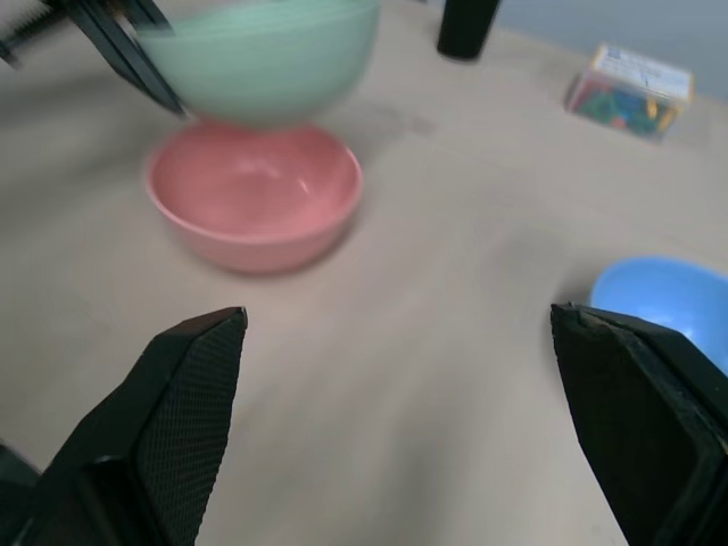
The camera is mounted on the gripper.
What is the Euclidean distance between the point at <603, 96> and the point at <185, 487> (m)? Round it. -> 0.59 m
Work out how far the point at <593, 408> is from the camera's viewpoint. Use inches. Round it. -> 3 in
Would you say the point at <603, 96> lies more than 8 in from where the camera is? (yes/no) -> Yes
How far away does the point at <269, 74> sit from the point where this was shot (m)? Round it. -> 0.22 m
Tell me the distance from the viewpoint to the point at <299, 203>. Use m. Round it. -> 0.34 m
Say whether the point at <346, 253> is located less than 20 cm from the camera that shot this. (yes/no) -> No
